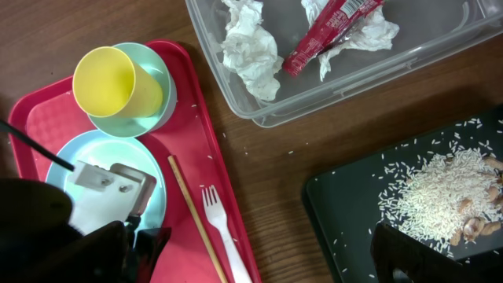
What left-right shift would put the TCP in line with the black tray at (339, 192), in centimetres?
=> right: 11.0
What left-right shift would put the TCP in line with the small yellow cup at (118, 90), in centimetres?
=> left: 16.3
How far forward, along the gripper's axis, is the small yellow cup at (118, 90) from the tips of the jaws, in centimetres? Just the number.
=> 23.7
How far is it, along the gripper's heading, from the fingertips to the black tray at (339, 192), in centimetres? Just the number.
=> 18.7
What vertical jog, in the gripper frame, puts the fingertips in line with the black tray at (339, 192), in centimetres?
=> down: 11.7
